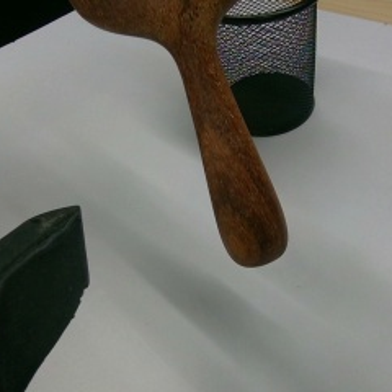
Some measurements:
- the handle located at (232, 163) distance from pixel (179, 107): 0.203 meters
- d(pixel (39, 162), pixel (88, 39)): 0.219 meters
- estimated depth of pixel (88, 39): 0.462 meters
- pixel (87, 121) distance from lens: 0.348 meters
